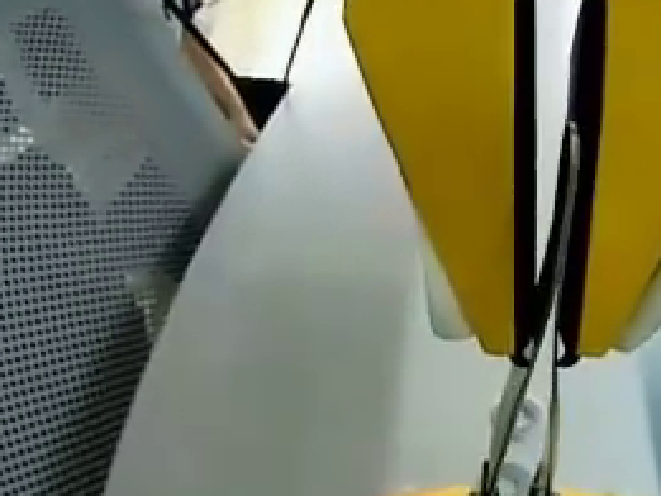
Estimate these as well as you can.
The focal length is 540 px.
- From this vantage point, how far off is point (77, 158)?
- 21.6 cm
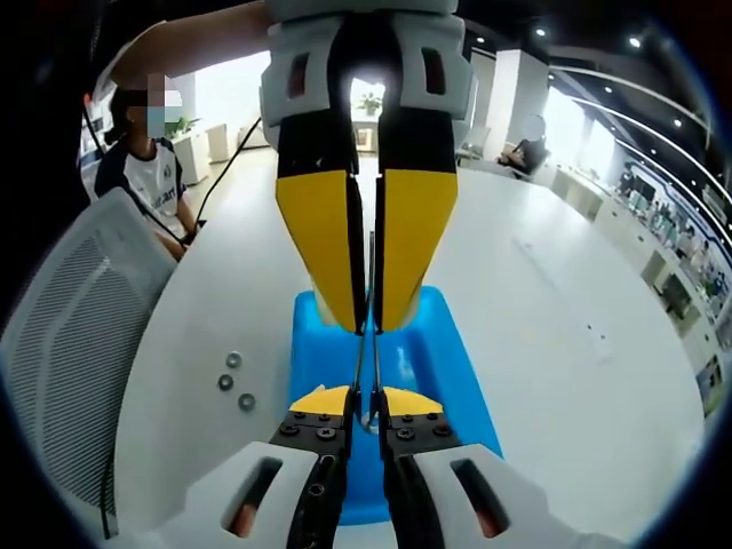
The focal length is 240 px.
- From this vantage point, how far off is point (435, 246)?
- 6.3 cm
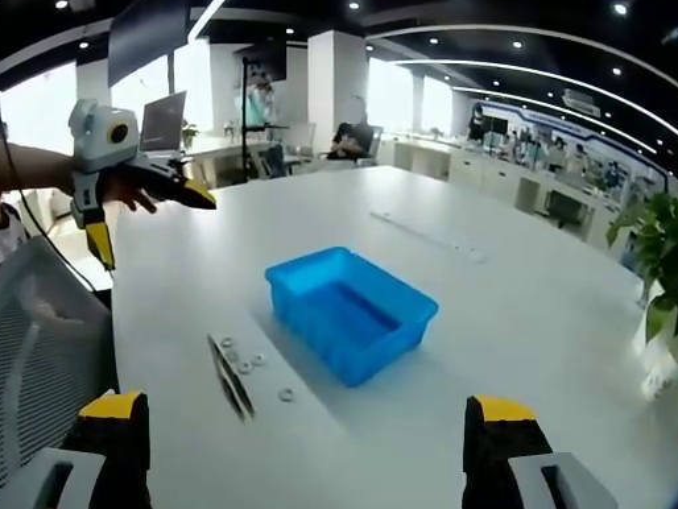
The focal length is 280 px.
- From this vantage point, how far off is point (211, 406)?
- 20.3 cm
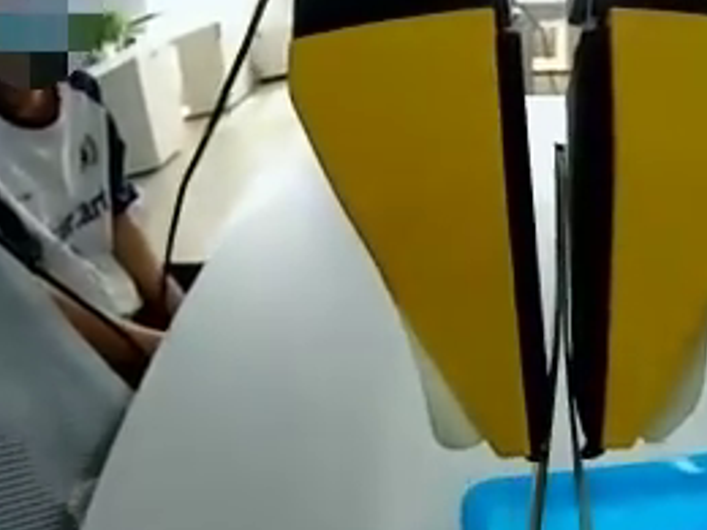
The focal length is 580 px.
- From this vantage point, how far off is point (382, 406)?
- 28.3 cm
